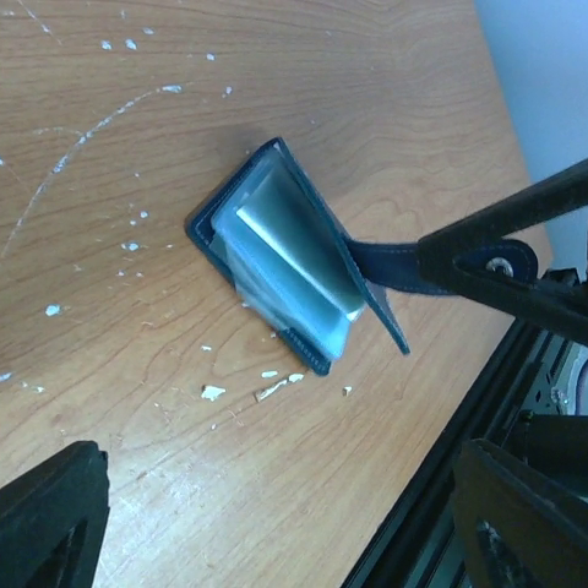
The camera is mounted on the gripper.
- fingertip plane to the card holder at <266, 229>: 5.8 inches
